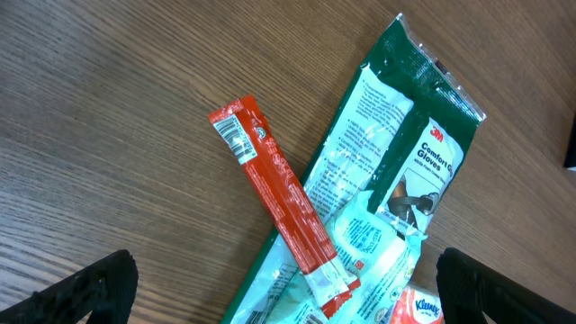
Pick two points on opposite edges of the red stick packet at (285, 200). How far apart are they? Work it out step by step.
True size ≈ 15.1 cm
Edge pixels: (229, 105), (345, 300)
Size in the image = √((345 − 229)² + (300 − 105)²) = 227 px
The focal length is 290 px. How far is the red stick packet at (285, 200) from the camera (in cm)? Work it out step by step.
Depth = focal length × true size ÷ size in the image = 290 × 15.1 ÷ 227 = 19.3 cm
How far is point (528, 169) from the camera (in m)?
0.319
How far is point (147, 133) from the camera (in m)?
0.179
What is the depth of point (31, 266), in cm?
16.5
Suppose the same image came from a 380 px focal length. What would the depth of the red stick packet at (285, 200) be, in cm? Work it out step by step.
Depth = focal length × true size ÷ size in the image = 380 × 15.1 ÷ 227 = 25.3 cm
